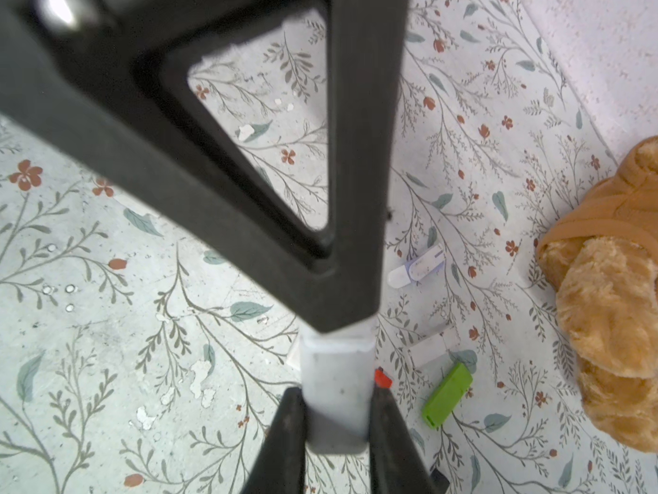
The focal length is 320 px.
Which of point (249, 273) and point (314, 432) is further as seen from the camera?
point (314, 432)

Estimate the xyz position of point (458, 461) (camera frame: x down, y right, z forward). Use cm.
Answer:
(17.5, 11.4, 28.9)

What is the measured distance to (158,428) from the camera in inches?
8.97

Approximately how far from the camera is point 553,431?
324 mm

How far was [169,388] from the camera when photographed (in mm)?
233

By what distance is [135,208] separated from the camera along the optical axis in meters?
0.241

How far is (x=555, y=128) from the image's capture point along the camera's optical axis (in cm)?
39.2

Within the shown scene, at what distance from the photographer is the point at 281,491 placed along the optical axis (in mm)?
63

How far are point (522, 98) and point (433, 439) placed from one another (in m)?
0.374

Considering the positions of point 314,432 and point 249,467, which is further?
point 249,467

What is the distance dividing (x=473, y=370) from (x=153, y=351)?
0.274 m

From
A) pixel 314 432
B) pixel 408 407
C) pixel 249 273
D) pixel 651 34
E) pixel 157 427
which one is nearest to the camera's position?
pixel 249 273

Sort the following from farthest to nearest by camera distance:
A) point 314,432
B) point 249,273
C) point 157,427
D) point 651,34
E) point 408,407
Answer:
point 651,34
point 408,407
point 157,427
point 314,432
point 249,273

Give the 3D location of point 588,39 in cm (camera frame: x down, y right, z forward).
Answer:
(-25.8, 34.7, 39.9)

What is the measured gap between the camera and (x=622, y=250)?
0.261 metres

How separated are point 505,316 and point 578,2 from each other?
1.307ft

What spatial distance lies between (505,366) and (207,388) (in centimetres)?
27.4

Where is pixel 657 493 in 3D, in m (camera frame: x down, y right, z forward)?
(0.249, 0.357, 0.353)

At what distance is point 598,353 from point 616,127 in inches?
13.89

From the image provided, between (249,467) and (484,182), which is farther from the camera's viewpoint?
(484,182)

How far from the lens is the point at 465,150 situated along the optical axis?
342 millimetres

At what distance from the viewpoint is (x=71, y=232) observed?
227 mm

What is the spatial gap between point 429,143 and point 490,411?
0.252m
